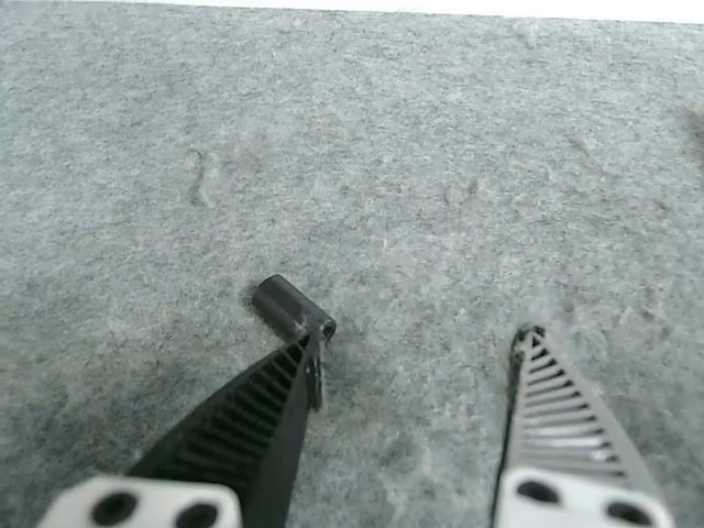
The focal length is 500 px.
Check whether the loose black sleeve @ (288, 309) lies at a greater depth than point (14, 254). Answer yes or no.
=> no
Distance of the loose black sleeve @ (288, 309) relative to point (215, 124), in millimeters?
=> 152 mm
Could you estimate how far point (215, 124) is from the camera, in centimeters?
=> 30.0 cm
